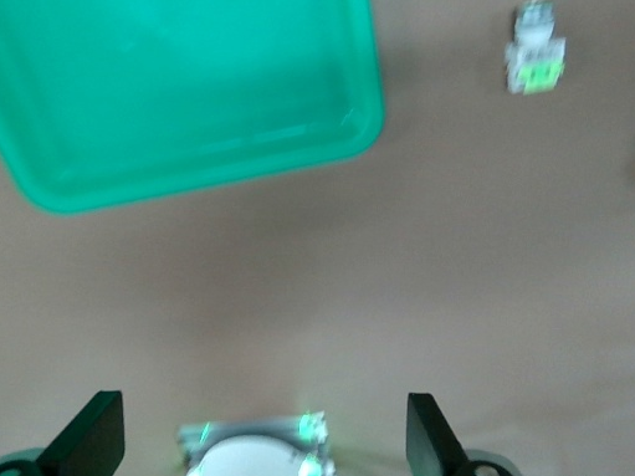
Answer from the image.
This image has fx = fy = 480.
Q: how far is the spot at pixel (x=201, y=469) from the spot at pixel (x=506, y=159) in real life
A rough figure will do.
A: 53 cm.
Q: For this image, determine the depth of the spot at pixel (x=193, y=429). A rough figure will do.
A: 65 cm.
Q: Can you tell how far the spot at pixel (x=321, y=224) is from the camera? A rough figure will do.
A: 48 cm.
